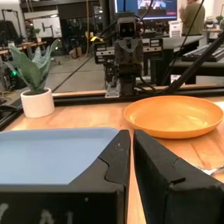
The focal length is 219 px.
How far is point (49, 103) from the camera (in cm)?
70.4
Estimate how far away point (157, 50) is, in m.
0.582
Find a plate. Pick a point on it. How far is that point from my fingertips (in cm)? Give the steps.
Where the fingertips would meet: at (133, 143), depth: about 11.0 cm
Plate: at (173, 115), depth: about 61.8 cm
Forward = object depth - fingertip depth = 61.8 - 11.0 = 50.8 cm
Right of the fingertips: about 16.1 cm
Down from the fingertips: about 1.0 cm
Straight-line distance = sqrt(forward^2 + right^2 + down^2) = sqrt(50.8^2 + 16.1^2 + 1.0^2) = 53.3 cm
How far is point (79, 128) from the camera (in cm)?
53.2
